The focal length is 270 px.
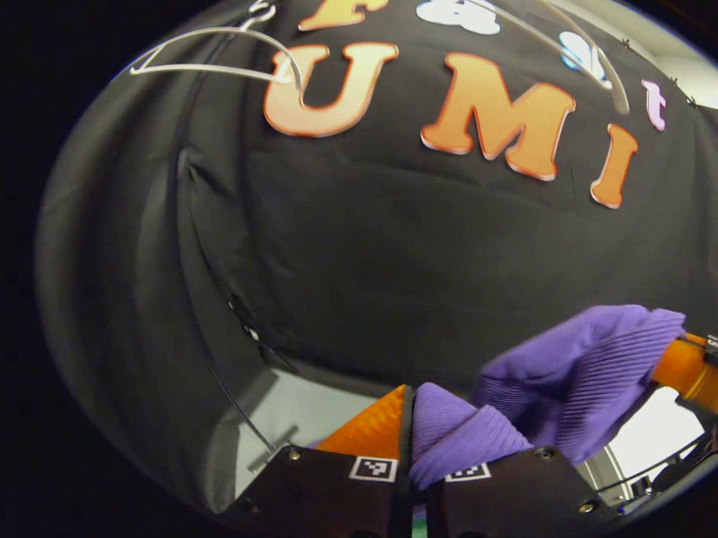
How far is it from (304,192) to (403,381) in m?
0.761

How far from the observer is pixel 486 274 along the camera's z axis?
0.623 meters

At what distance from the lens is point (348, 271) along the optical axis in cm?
71.0

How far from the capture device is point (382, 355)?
0.803 metres

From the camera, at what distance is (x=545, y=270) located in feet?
1.865

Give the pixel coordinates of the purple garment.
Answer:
[583,371]

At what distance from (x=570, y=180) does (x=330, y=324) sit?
2.726 ft

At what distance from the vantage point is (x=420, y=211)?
0.597 metres

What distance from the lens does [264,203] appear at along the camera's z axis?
0.692 m

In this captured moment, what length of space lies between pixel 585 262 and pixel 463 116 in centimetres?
55.8

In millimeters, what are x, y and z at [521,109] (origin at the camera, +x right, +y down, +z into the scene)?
(348, -438, 409)

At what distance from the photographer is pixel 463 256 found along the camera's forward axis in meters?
0.618

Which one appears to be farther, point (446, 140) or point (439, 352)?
point (439, 352)

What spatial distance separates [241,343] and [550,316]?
38.18 inches

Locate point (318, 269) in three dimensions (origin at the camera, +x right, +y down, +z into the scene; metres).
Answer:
(-0.115, 0.000, 0.731)

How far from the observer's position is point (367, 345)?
2.606 ft

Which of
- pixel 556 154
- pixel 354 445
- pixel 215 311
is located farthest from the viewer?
pixel 215 311
